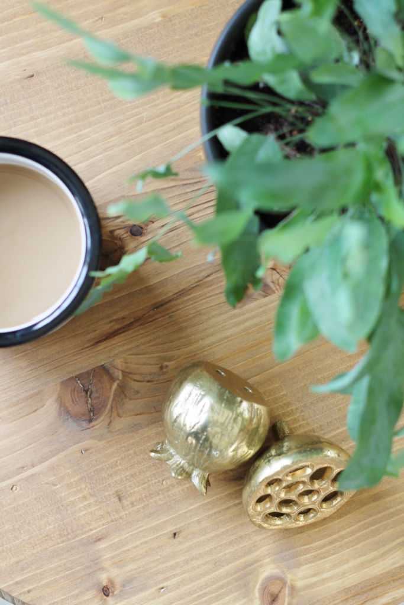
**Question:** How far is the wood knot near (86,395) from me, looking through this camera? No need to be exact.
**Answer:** Roughly 408 millimeters.

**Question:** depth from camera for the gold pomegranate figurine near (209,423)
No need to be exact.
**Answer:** Roughly 372 millimeters.

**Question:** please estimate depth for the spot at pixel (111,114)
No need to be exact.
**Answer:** Roughly 402 millimeters.

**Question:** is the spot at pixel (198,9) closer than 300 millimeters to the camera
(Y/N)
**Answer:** N.

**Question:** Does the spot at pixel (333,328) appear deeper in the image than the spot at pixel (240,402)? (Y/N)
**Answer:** N.

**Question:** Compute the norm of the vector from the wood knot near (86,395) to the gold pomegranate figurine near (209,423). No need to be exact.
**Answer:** Roughly 69 millimeters.

